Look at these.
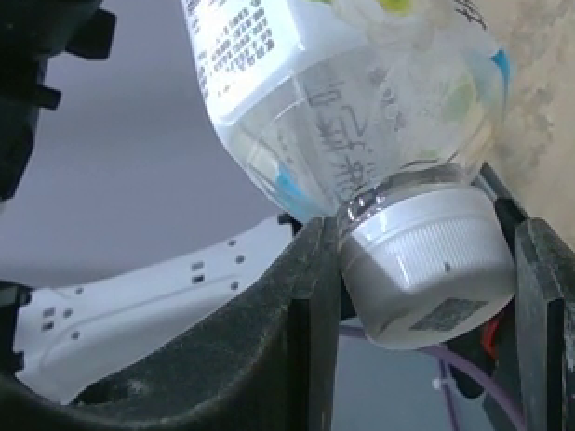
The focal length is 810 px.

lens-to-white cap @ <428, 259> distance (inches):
5
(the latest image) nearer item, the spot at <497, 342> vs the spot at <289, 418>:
spot at <289, 418>
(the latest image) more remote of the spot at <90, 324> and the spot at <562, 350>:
spot at <90, 324>
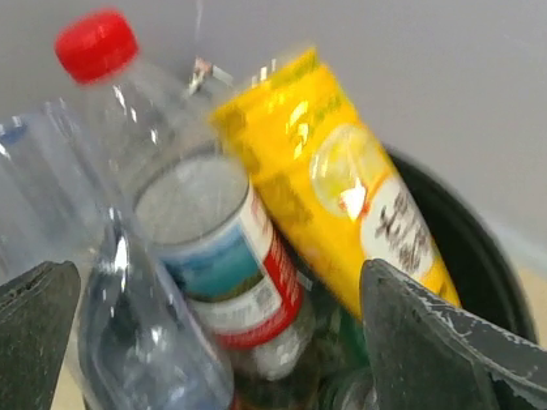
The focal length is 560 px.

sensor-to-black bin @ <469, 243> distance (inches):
13
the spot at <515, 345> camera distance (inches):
4
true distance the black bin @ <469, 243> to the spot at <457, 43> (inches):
9
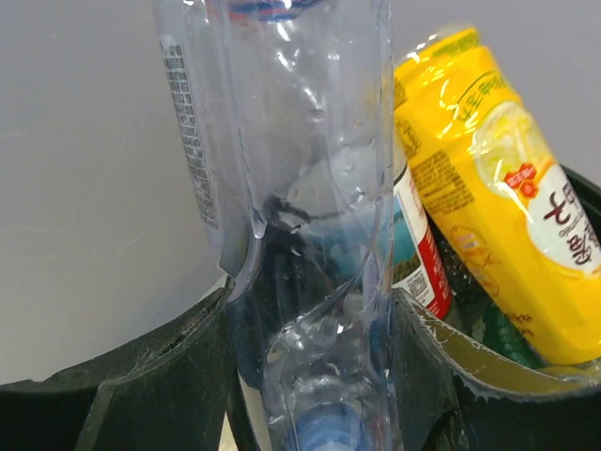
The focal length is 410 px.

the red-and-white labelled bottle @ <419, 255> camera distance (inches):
8
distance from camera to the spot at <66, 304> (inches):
13
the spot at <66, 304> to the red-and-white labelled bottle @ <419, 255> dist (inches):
11
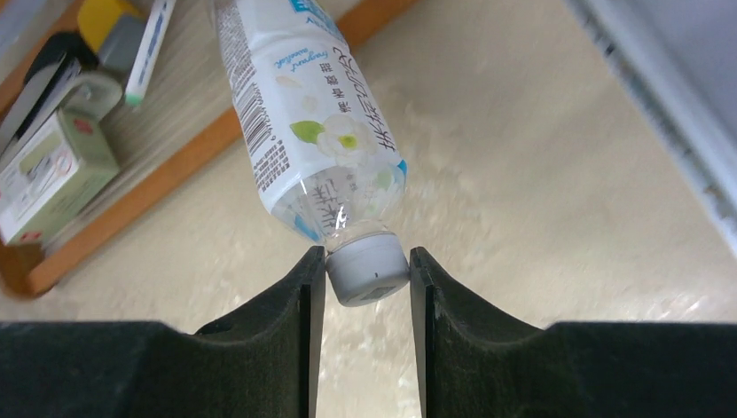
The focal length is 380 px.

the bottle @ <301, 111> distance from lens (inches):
6
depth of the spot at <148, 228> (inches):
13
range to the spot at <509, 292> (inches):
10
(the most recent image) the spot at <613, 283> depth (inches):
9
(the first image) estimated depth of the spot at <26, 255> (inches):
34
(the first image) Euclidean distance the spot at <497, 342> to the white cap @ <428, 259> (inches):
18
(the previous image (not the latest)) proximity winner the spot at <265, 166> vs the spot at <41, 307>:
spot at <265, 166>
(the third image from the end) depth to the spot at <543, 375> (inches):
3
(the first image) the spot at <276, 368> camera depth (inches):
3
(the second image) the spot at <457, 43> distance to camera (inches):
19
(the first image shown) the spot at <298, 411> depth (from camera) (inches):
4
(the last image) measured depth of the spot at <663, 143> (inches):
8
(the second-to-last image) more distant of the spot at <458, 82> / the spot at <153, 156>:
spot at <153, 156>
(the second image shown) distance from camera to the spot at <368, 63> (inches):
22
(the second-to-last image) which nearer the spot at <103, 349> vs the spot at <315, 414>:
spot at <315, 414>
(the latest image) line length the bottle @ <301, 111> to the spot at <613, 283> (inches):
8
